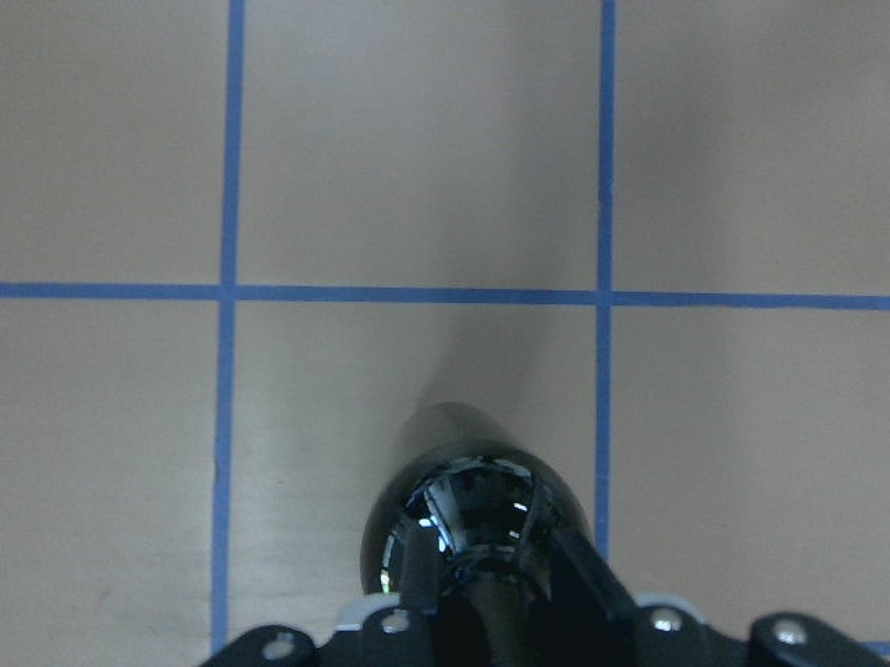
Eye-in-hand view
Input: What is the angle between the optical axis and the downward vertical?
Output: approximately 5 deg
